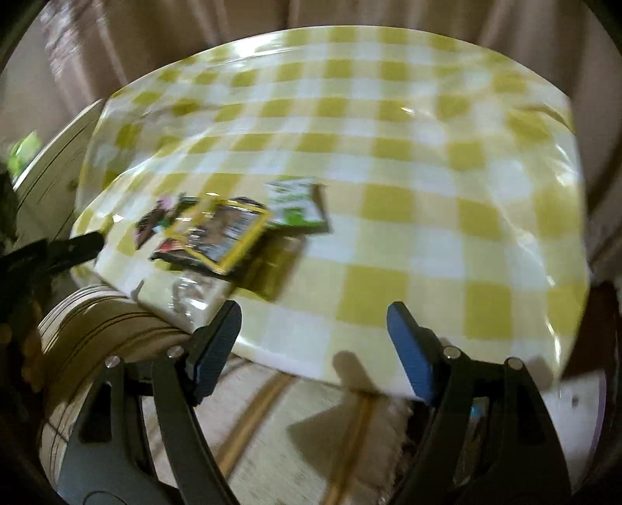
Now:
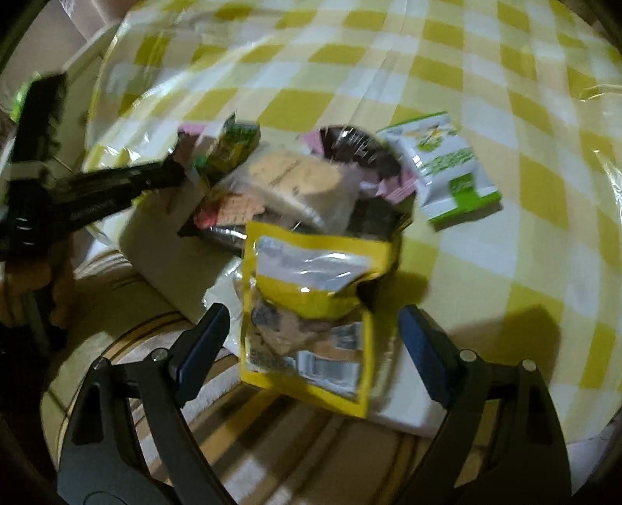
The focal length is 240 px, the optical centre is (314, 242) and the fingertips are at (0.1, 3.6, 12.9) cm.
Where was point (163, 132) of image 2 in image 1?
[138, 203]
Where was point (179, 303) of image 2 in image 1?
[152, 307]
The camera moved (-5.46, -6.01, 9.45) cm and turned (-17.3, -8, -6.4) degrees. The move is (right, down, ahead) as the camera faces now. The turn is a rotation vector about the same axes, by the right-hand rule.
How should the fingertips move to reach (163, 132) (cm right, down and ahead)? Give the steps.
In image 1: (138, 203)
Lens distortion: too large to triangulate
Depth by eye ≈ 21.6 cm
Right of the camera ≈ -17.4 cm
Down from the camera ≈ -12.7 cm
From the fingertips = (right, down, depth) - fingertips = (-17.4, -12.7, 21.6) - (0.1, 3.6, 12.9) = (-17.5, -16.3, 8.7) cm
Between the fingers? no
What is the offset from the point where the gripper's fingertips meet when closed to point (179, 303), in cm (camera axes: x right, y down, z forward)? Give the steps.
In image 1: (152, 307)
Lens distortion: large, but it has little effect on this depth
Without the rotation = (152, 307) rotated by (17.3, 8, 6.4) degrees = (198, 216)
Disparity in y = 216 - 303 = -87 px
Pixels from centre = 216 - 242 = -26 px
Depth = (focal length * move down - pixels from centre * move ahead) / disparity = (240 * (-6.01) - (-26) * 9.45) / (-87) = (-1442.4 - (-245.7)) / (-87) = -1196.7 / (-87) = 13.8 cm
Right of the camera ≈ -9.1 cm
Down from the camera ≈ 4.1 cm
From the fingertips = (right, down, depth) - fingertips = (-9.1, 4.1, 13.8) - (0.1, 3.6, 12.9) = (-9.2, 0.5, 0.9) cm
Between the fingers? no
